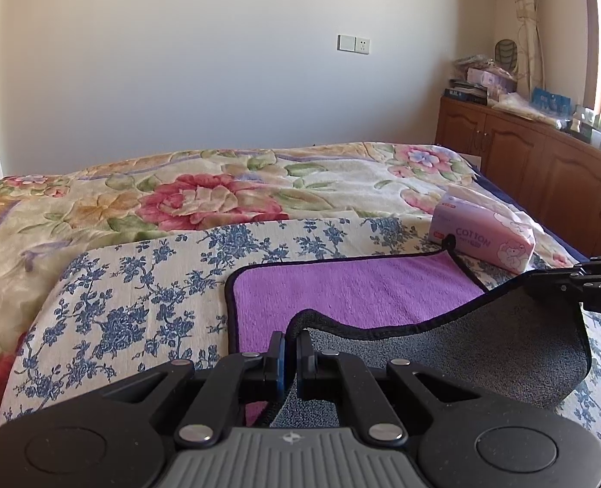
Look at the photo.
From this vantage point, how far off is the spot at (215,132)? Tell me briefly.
It's roughly 143.2 centimeters from the lens.

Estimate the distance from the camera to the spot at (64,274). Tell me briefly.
Around 31.1 centimeters.

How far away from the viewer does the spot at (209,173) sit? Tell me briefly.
67.1 centimeters or so.

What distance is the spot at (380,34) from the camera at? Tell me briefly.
Estimated at 136.0 centimeters.

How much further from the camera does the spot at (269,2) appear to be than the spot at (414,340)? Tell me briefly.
96.9 centimeters.

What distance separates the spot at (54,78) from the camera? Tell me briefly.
103.4 centimeters, roughly.

